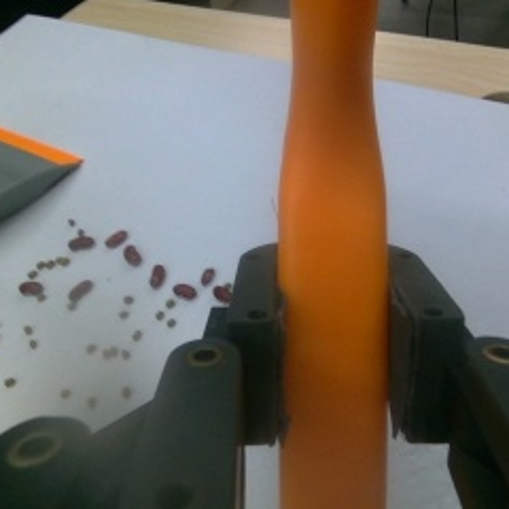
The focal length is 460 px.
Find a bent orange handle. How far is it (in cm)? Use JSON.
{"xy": [331, 206], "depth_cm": 8.4}
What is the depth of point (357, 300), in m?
0.08
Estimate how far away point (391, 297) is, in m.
0.09
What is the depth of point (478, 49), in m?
0.40
